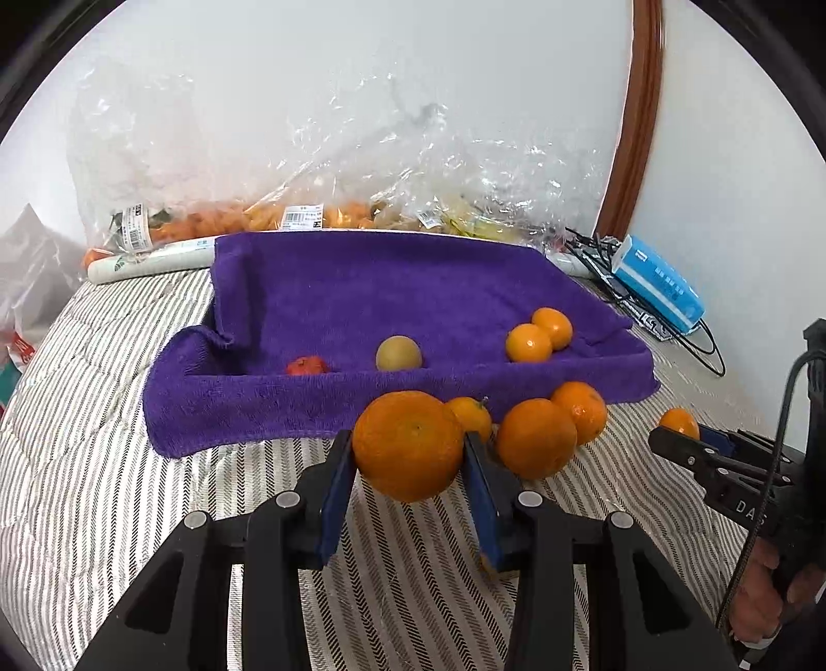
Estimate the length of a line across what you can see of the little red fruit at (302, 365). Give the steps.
Actual size ≈ 2.3 cm
Edge pixels: (286, 367), (327, 363)
Size in the image = √((327 - 286)² + (367 - 363)²) = 41 px
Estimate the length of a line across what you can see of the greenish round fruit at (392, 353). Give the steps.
Actual size ≈ 2.7 cm
Edge pixels: (376, 353), (421, 353)
Size in the image = 421 - 376 = 45 px
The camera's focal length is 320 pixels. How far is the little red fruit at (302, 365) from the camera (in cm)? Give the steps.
Distance = focal length × actual size / size in the image = 320 × 2.3 / 41 = 18.0 cm
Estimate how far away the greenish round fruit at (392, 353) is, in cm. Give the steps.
Distance = focal length × actual size / size in the image = 320 × 2.7 / 45 = 19.2 cm
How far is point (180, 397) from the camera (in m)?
0.123
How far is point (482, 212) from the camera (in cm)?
37.0
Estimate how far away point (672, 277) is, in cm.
31.9
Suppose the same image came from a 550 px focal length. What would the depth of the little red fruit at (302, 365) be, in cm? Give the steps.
Distance = focal length × actual size / size in the image = 550 × 2.3 / 41 = 30.9 cm
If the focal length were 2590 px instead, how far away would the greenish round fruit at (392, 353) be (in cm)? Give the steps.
Distance = focal length × actual size / size in the image = 2590 × 2.7 / 45 = 155.4 cm
